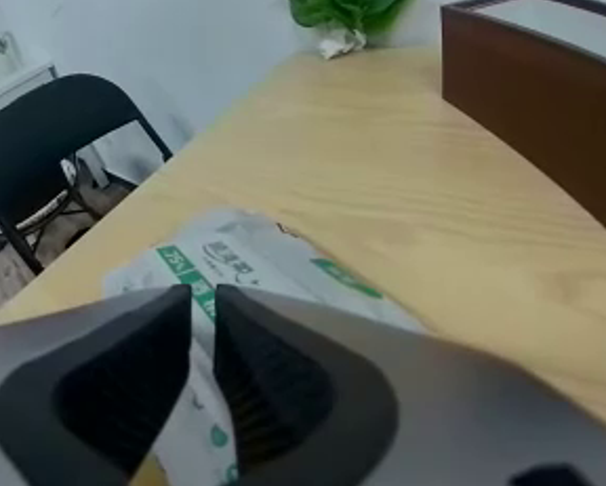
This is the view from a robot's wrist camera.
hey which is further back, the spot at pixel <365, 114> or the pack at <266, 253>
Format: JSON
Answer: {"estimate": "spot at pixel <365, 114>"}
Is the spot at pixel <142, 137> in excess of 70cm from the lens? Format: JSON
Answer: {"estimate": true}
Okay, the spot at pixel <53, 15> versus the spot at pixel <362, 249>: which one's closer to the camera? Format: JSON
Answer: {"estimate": "spot at pixel <362, 249>"}
